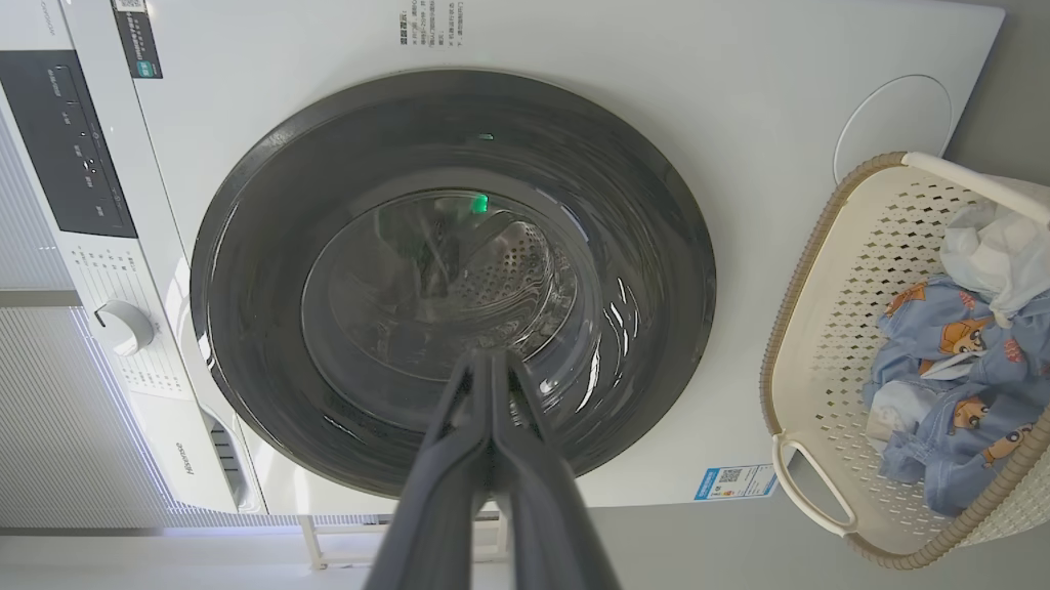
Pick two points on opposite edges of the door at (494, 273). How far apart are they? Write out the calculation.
Physical size ≈ 44.1 cm
Edges: (191, 309), (712, 248)
Apparent size = √((712 - 191)² + (309 - 248)²) = 525 px
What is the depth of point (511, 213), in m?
0.450
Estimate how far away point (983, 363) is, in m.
0.353
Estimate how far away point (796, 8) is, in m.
0.351
